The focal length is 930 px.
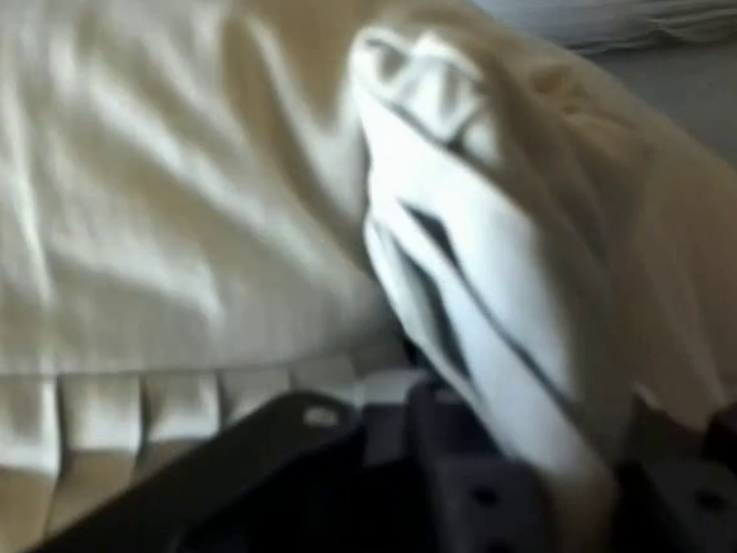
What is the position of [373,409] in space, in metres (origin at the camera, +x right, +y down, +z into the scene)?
(0.001, 0.019, 0.132)

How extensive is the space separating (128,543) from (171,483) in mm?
12

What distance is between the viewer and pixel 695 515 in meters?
0.099

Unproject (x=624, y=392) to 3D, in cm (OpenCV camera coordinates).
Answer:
(3.3, 1.5, 12.4)

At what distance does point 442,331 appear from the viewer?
0.426ft

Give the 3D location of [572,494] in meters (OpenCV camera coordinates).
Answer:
(0.025, 0.026, 0.116)

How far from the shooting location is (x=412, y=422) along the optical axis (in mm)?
124

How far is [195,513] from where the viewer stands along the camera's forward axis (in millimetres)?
100

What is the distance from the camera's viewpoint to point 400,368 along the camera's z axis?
0.485 feet

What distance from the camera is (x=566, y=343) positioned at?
0.120m

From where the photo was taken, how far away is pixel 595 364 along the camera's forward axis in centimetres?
12.1

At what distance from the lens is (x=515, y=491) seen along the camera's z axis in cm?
10.1

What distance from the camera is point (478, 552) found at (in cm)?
9.0
